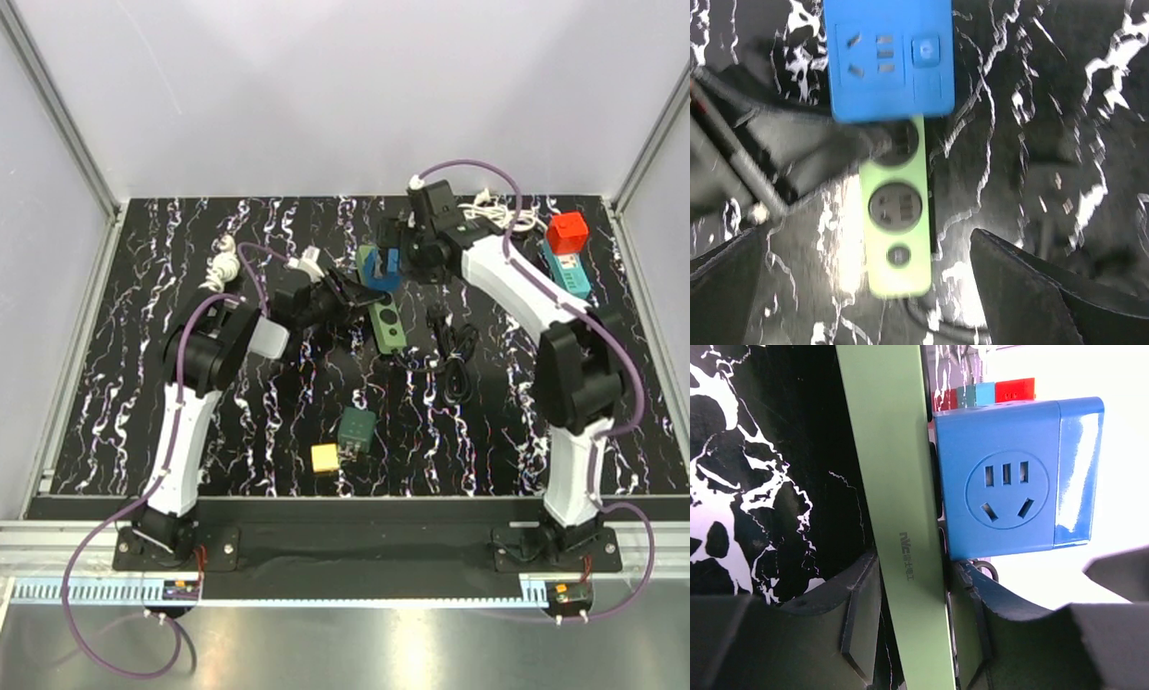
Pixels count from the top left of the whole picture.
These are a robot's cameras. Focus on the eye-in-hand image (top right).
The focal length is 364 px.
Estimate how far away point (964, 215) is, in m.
0.269
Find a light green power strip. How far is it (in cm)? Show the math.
Location: (896, 215)
Edge pixels: (863, 209), (927, 206)
Apparent size = sqrt((927 - 863)**2 + (209 - 206)**2) = 64 px
Actual size ~ 4.4 cm
Distance from the camera = focal length * actual size / apparent size = 364 * 4.4 / 64 = 25.0 cm
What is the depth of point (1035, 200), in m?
0.251
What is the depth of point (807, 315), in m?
0.336
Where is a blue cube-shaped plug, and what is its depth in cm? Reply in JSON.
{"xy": [889, 50], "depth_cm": 17.1}
